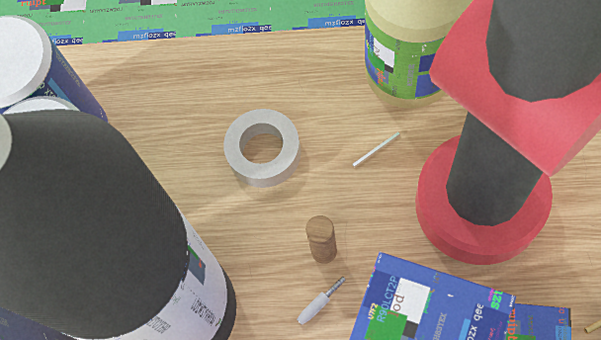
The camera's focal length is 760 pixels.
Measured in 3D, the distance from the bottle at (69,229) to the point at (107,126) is 6 cm.
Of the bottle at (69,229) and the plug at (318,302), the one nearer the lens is the bottle.
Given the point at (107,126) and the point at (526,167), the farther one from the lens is the point at (526,167).
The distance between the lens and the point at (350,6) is 162 cm.
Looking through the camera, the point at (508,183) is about 42 cm away.
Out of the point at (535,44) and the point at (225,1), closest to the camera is the point at (535,44).
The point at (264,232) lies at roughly 54 cm from the camera.
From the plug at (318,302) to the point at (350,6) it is 120 cm.
